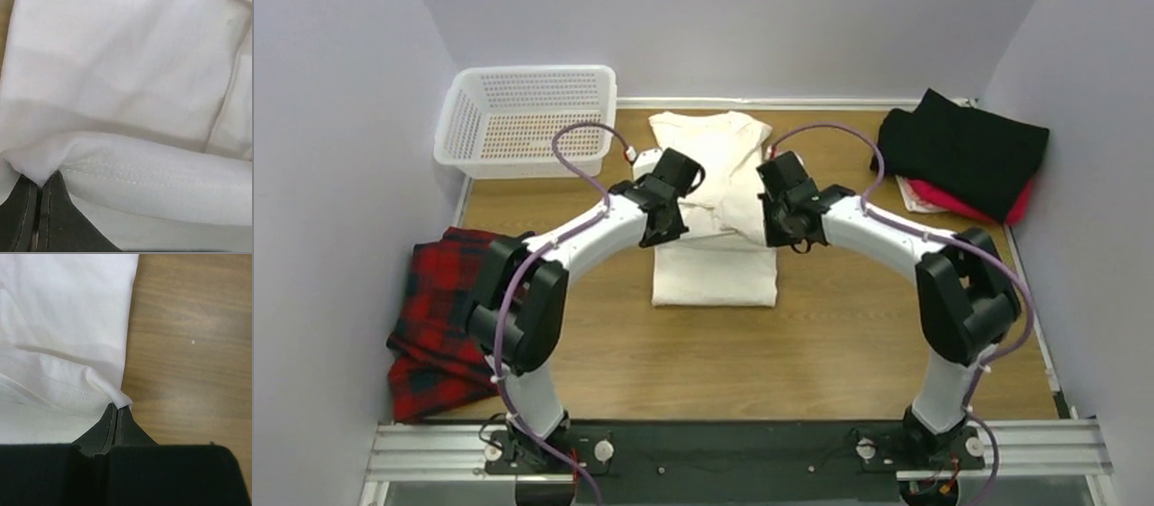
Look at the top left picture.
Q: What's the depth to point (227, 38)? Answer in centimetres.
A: 20.9
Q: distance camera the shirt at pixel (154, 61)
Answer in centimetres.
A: 20.2
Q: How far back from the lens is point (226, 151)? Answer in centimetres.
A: 22.0
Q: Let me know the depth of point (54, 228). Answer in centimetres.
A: 8.6
